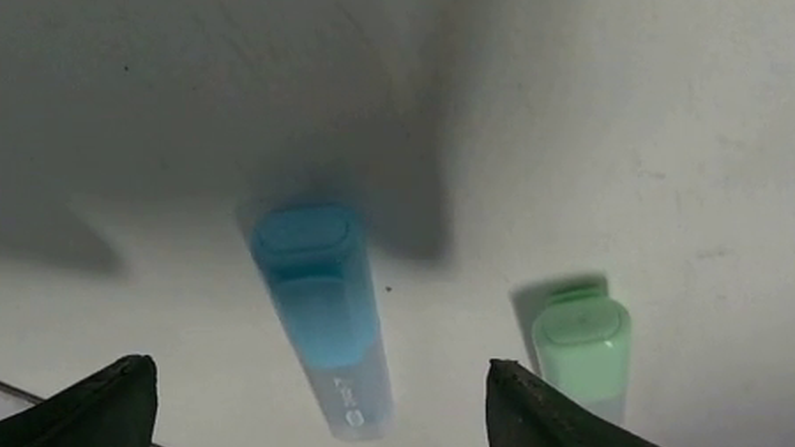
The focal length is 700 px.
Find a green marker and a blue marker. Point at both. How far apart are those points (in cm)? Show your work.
Green marker: at (580, 350), depth ≈ 17.1 cm
Blue marker: at (320, 318), depth ≈ 15.2 cm
Difference across the image ≈ 6.4 cm
Depth difference = 17.1 - 15.2 = 1.9 cm
Straight-line distance = sqrt(difference across the image^2 + depth difference^2) = sqrt(6.4^2 + 1.9^2) = 6.7 cm
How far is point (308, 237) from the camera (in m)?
0.141
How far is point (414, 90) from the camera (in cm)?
11.8
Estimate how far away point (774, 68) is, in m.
0.116
